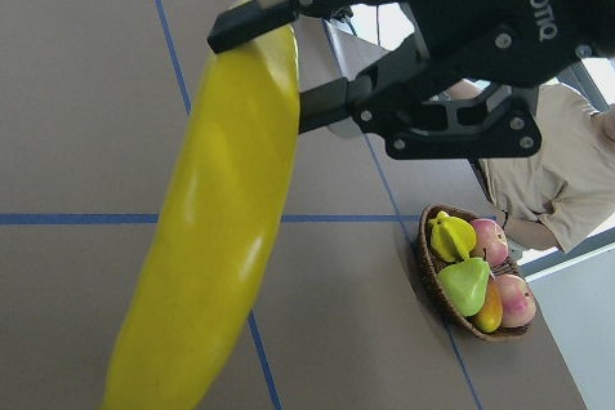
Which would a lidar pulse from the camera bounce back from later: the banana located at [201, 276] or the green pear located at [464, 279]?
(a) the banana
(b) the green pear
(b) the green pear
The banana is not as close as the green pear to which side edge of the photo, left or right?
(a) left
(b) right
(b) right
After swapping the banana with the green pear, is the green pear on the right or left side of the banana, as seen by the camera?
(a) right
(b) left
(b) left
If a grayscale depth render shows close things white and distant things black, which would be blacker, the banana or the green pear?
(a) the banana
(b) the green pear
(b) the green pear
